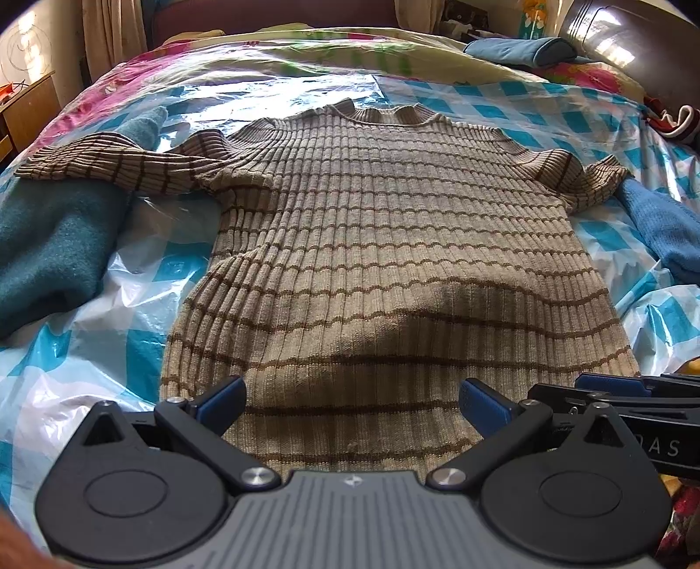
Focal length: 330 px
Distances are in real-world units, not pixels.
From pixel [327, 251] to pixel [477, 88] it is 57.2 cm.
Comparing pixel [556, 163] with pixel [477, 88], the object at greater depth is pixel [477, 88].
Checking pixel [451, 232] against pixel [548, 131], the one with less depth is pixel [451, 232].
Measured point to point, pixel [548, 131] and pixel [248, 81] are 56.7 cm apart.
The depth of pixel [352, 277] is 21.7 cm.
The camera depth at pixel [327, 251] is 24.0 cm.
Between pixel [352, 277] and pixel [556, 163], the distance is 31.0 cm.
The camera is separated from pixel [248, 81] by 49.0 cm.
